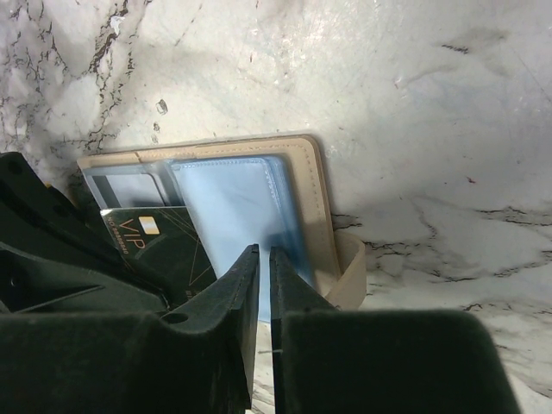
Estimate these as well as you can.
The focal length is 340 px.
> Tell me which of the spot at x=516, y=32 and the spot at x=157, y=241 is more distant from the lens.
spot at x=157, y=241
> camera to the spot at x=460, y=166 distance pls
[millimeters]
100
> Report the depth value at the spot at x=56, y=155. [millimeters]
229
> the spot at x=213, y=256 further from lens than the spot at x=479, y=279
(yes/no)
yes
